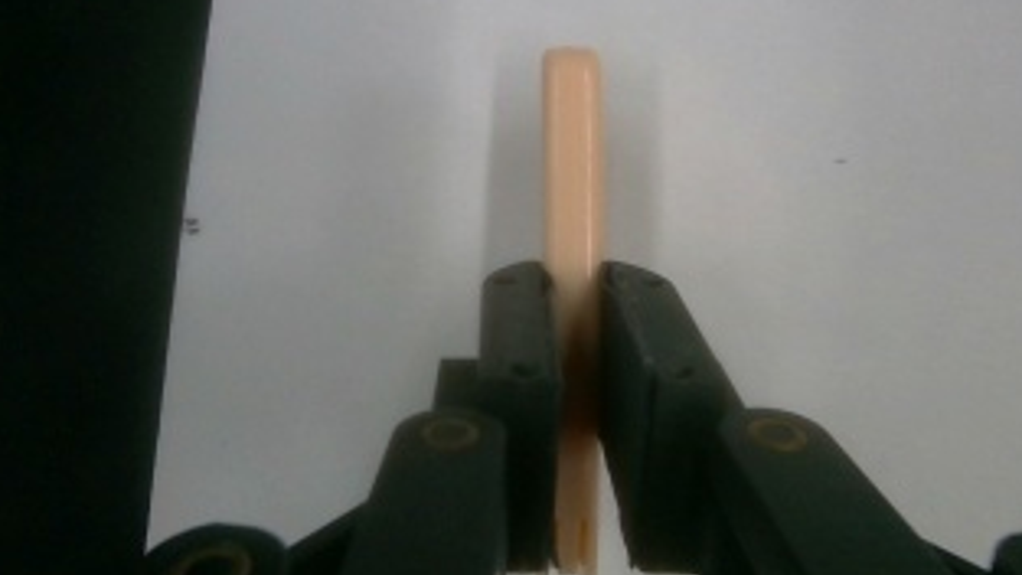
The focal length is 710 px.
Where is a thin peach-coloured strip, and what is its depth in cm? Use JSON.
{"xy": [573, 155], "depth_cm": 8.9}
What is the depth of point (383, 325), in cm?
13.0
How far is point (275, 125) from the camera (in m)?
0.131
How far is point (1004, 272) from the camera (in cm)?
12.9
